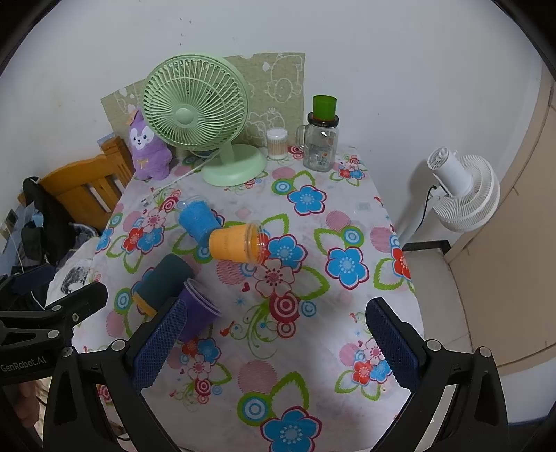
Looking at this photo, would you say pixel (326, 260) is nearer to the camera than pixel (360, 386)? Return JSON.
=> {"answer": false}
Which sits further from the lens, pixel (455, 227) or pixel (441, 244)? Return JSON.
=> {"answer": "pixel (441, 244)"}
Depth reading at pixel (422, 248), in cm? Return JSON.
=> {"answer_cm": 118.6}
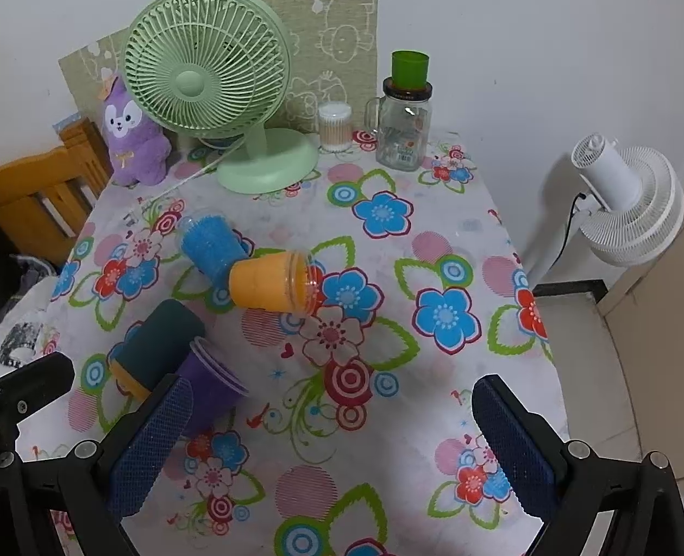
Looking at this photo, would you say pixel (440, 150) is nearer to the camera than pixel (253, 508)? Return JSON.
=> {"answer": false}
Which sits further from the lens, pixel (336, 404) or pixel (439, 274)? Return JSON.
=> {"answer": "pixel (439, 274)"}
Depth reading at pixel (119, 172), in cm? Return JSON.
=> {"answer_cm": 50.5}
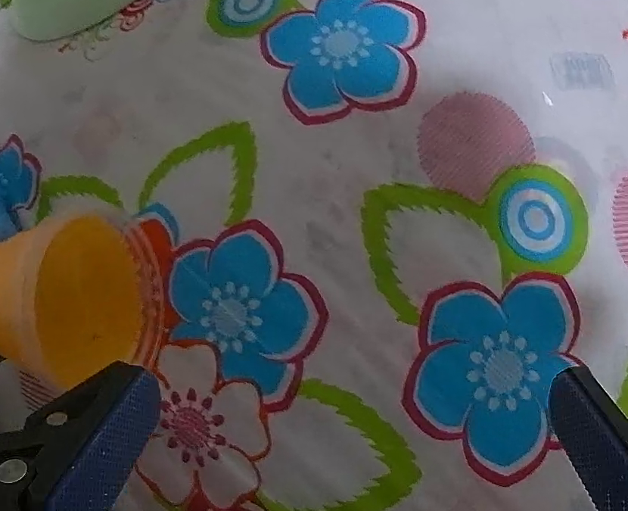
Looking at this photo, would you say pixel (21, 95) is nearer to the camera than pixel (463, 472)? Return JSON.
=> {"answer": false}
Which sits further from the lens, pixel (579, 393) or pixel (551, 180)? Return JSON.
=> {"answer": "pixel (551, 180)"}
Depth reading at pixel (443, 266), in cm? Return JSON.
=> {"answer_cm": 18.7}
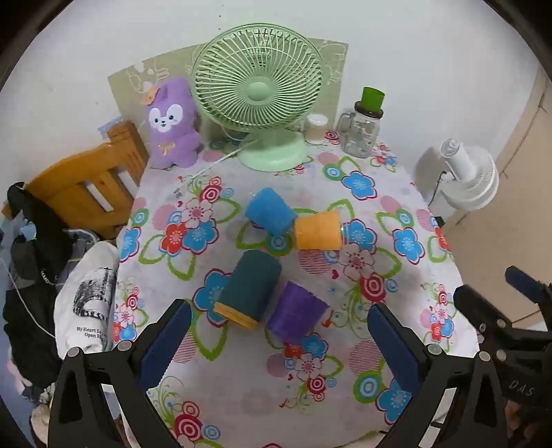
Looking at this photo, would you say pixel (425, 118) is nearer to the camera than pixel (207, 256)? Return JSON.
=> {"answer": false}
Which sits further from the lens, pixel (365, 91) or pixel (345, 405)? Return JSON.
=> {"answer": "pixel (365, 91)"}
Depth reading at pixel (167, 323), in cm? Return JSON.
=> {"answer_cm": 8.4}
